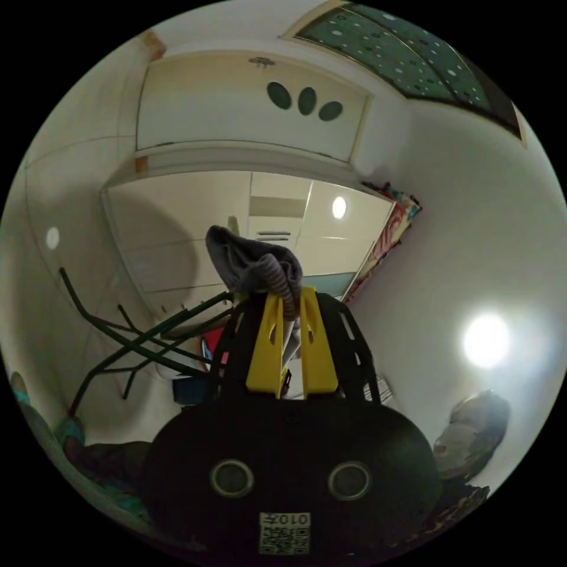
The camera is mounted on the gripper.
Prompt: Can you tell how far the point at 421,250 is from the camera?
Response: It's roughly 1.80 meters from the lens.

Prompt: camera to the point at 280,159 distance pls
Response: The camera is 1.35 meters from the point at 280,159.

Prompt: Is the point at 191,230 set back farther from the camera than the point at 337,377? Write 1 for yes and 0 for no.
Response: 1

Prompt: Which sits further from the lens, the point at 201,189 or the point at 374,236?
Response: It would be the point at 374,236.

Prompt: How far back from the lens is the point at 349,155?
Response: About 1.49 meters from the camera.

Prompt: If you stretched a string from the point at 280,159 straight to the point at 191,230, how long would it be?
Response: Estimated: 1.10 meters.

